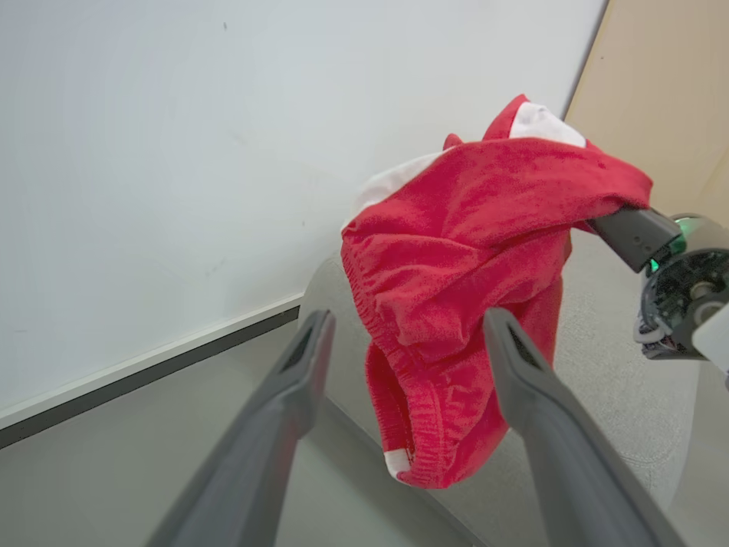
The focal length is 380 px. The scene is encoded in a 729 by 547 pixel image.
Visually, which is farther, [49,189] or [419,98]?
[419,98]

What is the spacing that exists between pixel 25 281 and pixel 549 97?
161.2 cm

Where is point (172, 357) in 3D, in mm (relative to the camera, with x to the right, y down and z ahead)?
(-365, 160, 735)

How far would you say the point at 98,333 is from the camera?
627 mm

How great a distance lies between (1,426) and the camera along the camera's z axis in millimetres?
570

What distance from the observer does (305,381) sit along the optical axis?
3.35 inches

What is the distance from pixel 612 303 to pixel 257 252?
2.124 ft

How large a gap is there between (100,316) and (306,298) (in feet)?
1.064

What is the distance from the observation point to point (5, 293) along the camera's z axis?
51.5cm

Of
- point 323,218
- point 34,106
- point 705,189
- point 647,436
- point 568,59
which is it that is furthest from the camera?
point 568,59

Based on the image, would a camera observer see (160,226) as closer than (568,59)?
Yes

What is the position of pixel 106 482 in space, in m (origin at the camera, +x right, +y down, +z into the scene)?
(-0.402, 0.325, 0.586)

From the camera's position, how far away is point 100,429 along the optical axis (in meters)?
0.662

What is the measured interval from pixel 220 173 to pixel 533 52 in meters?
1.084

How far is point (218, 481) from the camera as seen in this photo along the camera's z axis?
61 millimetres

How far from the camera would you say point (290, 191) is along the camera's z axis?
0.771m

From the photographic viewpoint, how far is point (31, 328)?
21.83 inches

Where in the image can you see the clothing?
(461, 250)
